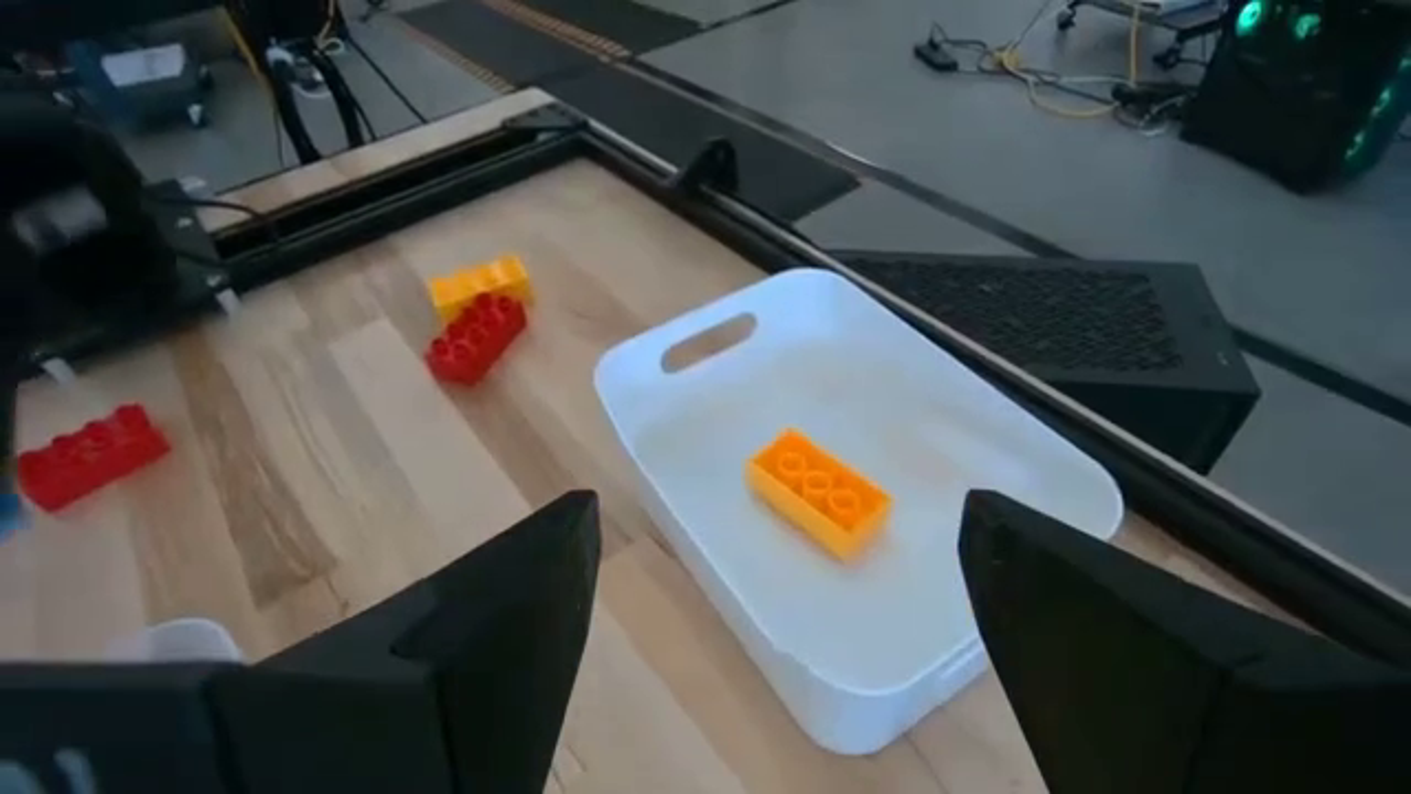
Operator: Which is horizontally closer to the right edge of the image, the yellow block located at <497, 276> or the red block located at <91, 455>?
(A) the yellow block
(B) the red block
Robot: (A)
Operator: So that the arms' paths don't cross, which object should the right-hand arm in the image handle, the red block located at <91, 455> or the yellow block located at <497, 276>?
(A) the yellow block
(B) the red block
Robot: (A)
